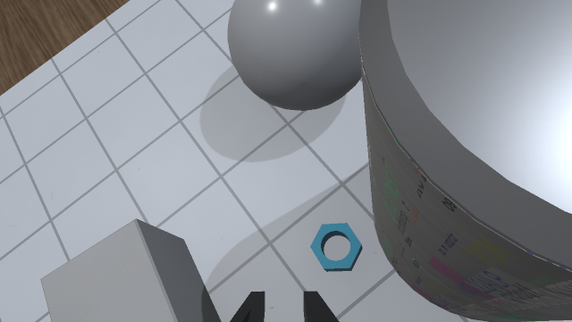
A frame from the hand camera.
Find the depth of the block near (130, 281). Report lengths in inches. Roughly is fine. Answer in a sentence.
Seen from the camera, the block near (130, 281) lies at a depth of 5 inches.
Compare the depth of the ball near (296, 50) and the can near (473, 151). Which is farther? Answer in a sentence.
Of the ball near (296, 50) and the can near (473, 151), the camera is farther from the ball.
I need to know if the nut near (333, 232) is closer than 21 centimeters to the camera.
yep
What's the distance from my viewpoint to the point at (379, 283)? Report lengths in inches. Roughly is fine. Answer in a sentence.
From where the picture was taken, the point at (379, 283) is about 6 inches away.
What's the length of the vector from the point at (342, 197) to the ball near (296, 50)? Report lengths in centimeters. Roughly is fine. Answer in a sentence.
The vector from the point at (342, 197) to the ball near (296, 50) has a length of 6 centimeters.
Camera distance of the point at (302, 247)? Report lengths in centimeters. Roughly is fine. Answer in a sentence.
The point at (302, 247) lies at roughly 16 centimeters from the camera.
